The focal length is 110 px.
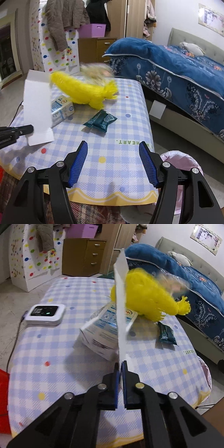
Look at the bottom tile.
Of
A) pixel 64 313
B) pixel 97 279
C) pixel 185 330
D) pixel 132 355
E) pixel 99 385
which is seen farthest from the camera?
pixel 185 330

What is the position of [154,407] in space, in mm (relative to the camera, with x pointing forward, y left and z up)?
(51, -26, -45)

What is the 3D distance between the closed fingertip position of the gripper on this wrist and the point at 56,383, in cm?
10.0

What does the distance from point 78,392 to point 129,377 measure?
9.1 centimetres

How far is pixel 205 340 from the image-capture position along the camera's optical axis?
565 millimetres

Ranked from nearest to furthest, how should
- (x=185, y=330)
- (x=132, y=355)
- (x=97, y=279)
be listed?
(x=132, y=355) < (x=97, y=279) < (x=185, y=330)

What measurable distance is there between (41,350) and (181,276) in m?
0.629

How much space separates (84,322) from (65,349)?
7.5cm

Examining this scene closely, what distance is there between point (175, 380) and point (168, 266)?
1.737ft

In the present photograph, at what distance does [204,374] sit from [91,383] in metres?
0.287

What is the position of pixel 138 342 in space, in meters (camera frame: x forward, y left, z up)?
(0.214, -0.055, -0.013)

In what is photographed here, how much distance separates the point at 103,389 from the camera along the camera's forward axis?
7.4cm

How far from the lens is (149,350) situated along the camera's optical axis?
8.14 inches

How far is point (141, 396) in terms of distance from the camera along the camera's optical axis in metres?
0.066

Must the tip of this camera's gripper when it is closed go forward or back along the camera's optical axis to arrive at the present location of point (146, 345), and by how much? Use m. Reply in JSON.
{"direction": "forward", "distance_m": 0.085}

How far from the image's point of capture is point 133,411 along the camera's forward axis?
5.06 inches

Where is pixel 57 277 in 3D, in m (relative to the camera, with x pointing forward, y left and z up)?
(1.236, 0.814, 0.854)

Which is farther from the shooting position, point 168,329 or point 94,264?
point 94,264

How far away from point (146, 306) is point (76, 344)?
0.492 ft

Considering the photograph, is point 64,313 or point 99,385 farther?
point 64,313

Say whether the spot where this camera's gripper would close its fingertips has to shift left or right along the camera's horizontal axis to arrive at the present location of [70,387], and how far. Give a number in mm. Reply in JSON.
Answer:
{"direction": "left", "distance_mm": 73}

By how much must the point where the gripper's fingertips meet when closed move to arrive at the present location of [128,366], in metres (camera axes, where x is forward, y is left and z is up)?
(0.048, -0.019, -0.012)

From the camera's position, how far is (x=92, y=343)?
17.0cm

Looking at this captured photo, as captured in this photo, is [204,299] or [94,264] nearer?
[204,299]

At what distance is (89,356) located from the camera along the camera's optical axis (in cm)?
17.5

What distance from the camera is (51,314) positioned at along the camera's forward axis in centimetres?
19.5

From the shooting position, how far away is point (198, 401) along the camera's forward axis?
5.56 inches
